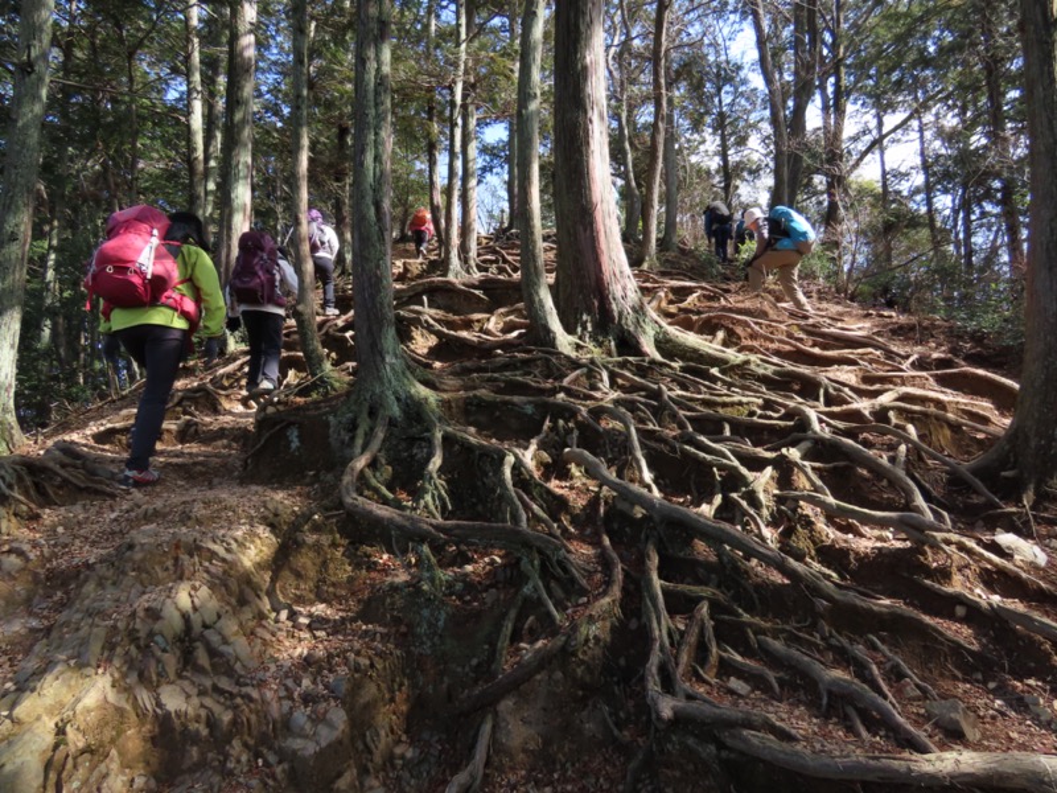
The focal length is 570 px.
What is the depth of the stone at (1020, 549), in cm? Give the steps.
Edges: (993, 537), (1046, 562)
True span ≈ 34.8 cm
Span in the image = √((1046 − 993)² + (562 − 537)²) = 59 px
Depth = focal length × true span / span in the image = 570 × 34.8 / 59 = 336.2 cm
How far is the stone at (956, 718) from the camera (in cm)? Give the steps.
Edges: (927, 701), (979, 739)
True span ≈ 28.3 cm
Span in the image = √((979 − 927)² + (739 − 701)²) = 64 px
Depth = focal length × true span / span in the image = 570 × 28.3 / 64 = 252.0 cm
